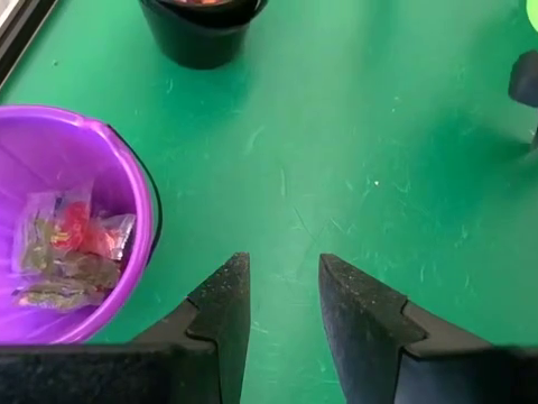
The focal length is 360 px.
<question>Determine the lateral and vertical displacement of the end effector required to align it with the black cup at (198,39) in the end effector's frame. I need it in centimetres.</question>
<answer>Left by 6 centimetres, then up by 9 centimetres</answer>
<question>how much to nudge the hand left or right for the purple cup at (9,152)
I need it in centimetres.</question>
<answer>Left by 19 centimetres</answer>
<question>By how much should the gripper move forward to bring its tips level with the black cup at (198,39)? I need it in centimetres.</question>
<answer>29 centimetres</answer>
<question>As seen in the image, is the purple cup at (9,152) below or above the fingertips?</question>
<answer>Above</answer>
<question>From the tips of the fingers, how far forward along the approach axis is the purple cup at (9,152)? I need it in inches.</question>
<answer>7 inches</answer>
